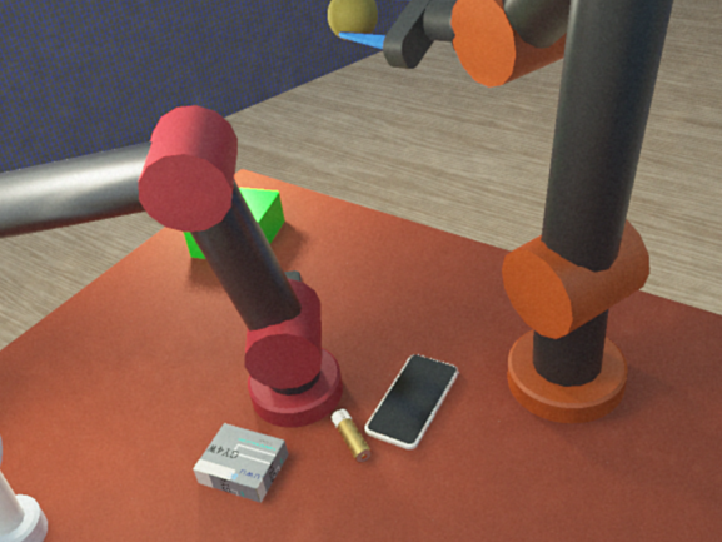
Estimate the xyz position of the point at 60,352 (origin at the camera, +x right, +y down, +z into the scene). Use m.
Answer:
(-0.433, 0.117, 1.133)

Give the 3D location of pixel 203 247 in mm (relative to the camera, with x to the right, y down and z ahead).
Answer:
(-168, -25, 837)

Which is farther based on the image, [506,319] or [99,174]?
[506,319]

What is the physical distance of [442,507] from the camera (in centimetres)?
87.3

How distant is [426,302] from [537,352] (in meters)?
0.230

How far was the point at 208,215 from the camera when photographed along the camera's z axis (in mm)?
785

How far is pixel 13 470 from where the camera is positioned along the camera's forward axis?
0.974m

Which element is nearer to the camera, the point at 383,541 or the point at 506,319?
the point at 383,541

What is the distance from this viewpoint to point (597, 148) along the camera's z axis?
0.725m

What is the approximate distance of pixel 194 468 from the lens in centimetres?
91.3

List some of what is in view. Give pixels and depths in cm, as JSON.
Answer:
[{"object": "box", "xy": [242, 462], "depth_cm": 91.3}, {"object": "battery", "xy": [352, 436], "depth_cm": 93.5}, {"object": "ball", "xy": [352, 13], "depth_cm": 101.2}, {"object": "phone", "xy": [412, 402], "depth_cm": 98.3}]

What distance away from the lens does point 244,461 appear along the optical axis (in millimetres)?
914

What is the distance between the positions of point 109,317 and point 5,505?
1.267 feet

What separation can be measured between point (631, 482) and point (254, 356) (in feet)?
1.446

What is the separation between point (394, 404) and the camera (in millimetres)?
983

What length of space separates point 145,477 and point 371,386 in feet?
0.980

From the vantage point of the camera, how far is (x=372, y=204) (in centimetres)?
287.0
